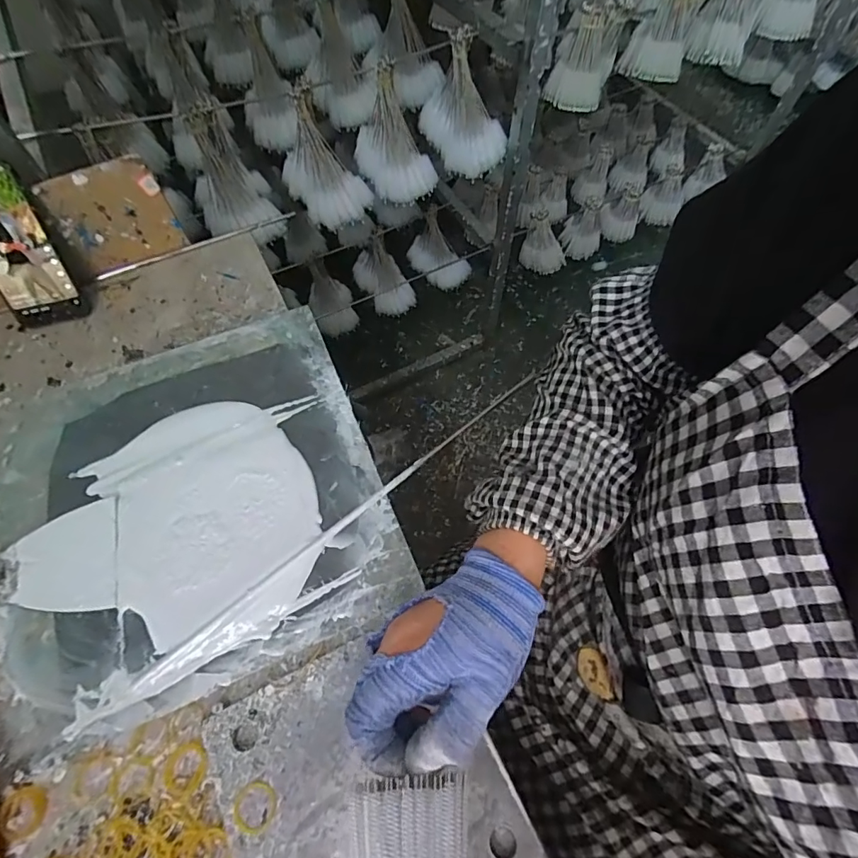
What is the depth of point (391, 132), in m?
0.80
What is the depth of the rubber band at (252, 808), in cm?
34.1
